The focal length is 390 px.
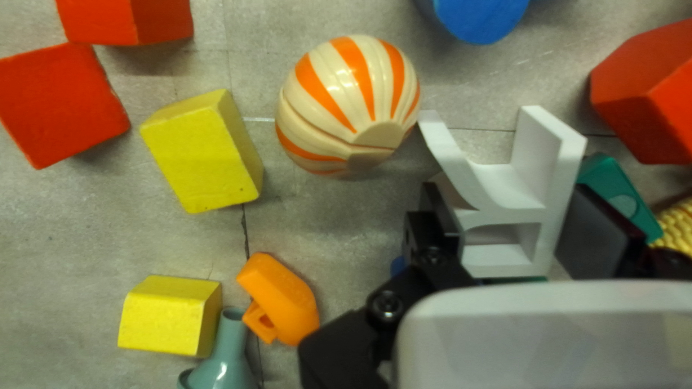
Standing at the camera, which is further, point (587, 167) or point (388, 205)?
point (388, 205)

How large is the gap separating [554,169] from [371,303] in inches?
3.44

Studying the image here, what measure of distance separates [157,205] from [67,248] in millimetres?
63

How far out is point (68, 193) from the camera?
0.20 m

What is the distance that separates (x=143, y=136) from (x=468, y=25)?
11.9 cm

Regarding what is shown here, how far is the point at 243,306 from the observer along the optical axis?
231 millimetres

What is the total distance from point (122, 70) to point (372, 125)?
0.12 metres

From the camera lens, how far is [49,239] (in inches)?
8.27

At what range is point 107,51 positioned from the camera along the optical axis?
0.529 feet

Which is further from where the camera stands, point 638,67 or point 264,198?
point 264,198

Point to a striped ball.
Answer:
(349, 105)

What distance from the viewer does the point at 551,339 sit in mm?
70

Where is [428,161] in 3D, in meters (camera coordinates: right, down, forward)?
(0.039, -0.017, 0.185)

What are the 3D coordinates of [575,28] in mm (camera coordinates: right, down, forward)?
(92, -67, 155)

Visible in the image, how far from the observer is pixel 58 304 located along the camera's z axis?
23.5 centimetres

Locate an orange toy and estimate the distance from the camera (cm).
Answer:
[281,299], 19.8 cm

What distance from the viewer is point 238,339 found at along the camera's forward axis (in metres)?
0.22

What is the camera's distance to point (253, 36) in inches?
6.20

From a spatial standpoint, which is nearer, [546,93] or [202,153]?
[202,153]
